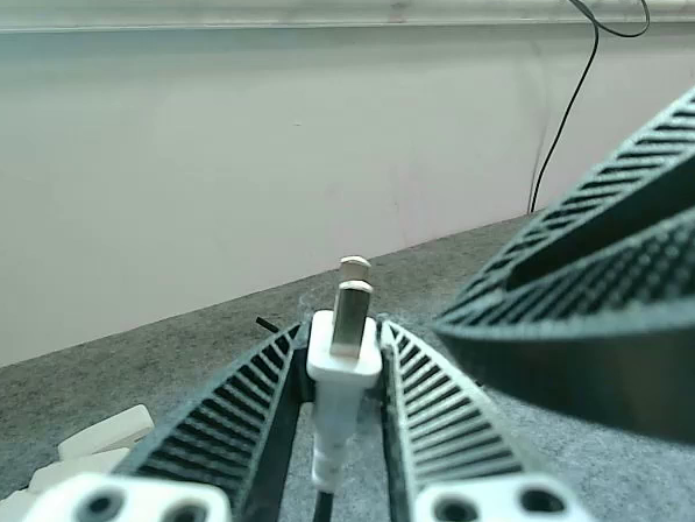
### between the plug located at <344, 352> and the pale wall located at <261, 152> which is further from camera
The pale wall, I'd say.

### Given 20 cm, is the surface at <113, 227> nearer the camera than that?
no

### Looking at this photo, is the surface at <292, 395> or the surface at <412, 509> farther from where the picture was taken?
Probably the surface at <292, 395>.

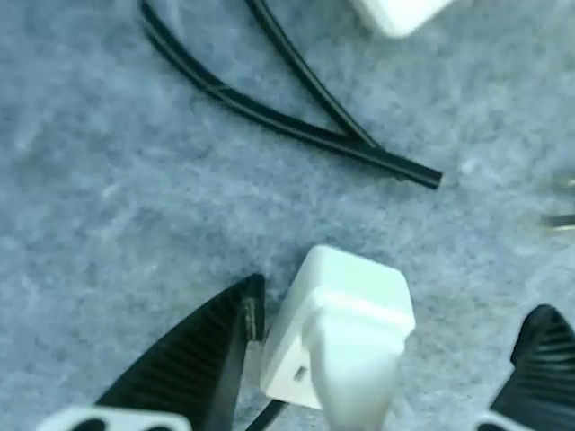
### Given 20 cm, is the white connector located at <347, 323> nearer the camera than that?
yes

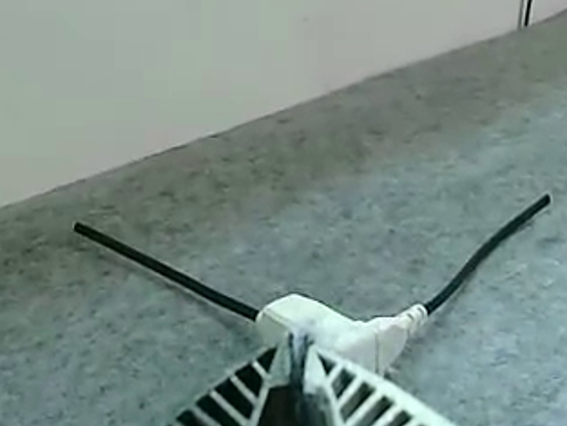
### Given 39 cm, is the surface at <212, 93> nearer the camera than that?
no

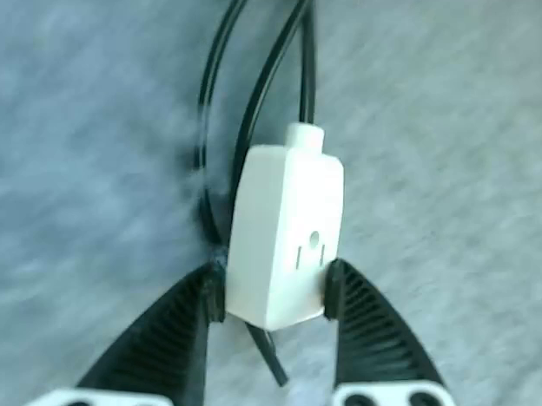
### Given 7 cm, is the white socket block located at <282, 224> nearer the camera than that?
no

